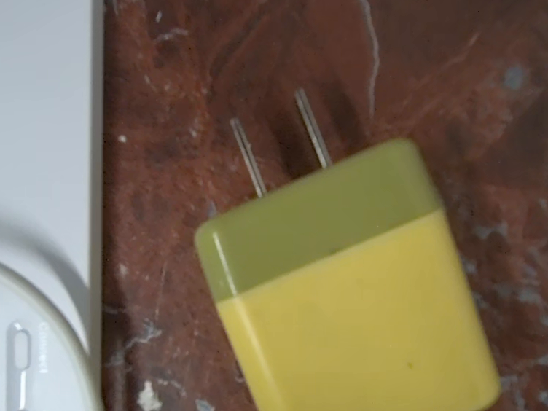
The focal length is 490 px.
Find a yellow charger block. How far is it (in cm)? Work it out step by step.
Position in the image: (330, 264)
Edge pixels: (237, 356), (460, 265)
Size in pixels = sqrt((460 - 237)^2 + (356 - 265)^2) = 241 px
Real size ≈ 4.1 cm
Depth = focal length * real size / size in pixels = 490 * 4.1 / 241 = 8.3 cm
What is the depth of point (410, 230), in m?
0.083
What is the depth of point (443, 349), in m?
0.084
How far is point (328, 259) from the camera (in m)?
0.085
